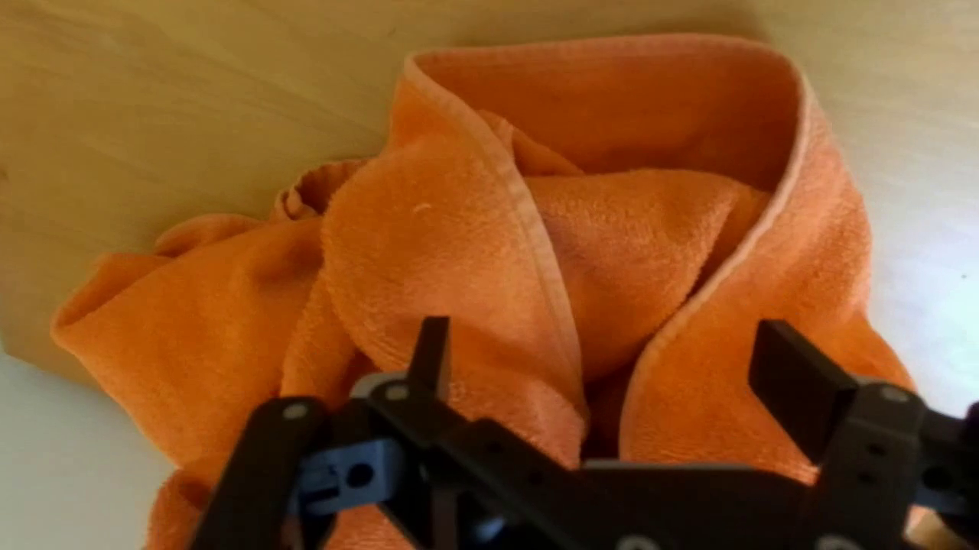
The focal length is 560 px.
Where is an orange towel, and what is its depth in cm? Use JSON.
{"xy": [603, 207], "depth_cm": 18.4}
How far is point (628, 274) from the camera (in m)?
0.18
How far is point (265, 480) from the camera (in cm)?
8.9
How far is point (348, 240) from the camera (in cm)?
17.3
